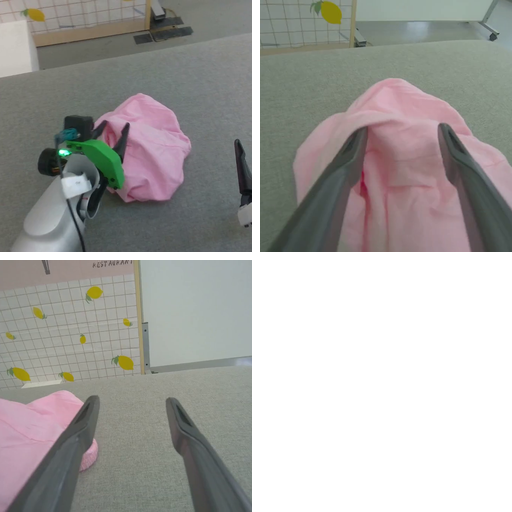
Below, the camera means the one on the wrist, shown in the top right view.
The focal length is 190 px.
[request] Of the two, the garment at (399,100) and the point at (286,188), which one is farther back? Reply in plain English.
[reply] Comparing how far the garment at (399,100) and the point at (286,188) are from the camera, the farther is the garment at (399,100).
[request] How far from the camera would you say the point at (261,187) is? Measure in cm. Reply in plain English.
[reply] The range from the camera to the point at (261,187) is 15.6 centimeters.
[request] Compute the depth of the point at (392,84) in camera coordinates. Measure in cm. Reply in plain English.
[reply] The point at (392,84) has a depth from the camera of 21.1 centimeters.
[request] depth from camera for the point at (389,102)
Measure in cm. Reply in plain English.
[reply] The point at (389,102) lies at roughly 20.0 centimeters from the camera.
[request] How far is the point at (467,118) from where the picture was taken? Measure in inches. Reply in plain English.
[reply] The estimated depth of the point at (467,118) from the camera is 10.2 inches.
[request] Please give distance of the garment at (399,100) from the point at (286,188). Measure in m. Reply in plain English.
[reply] From the garment at (399,100) to the point at (286,188) it is 0.137 meters.
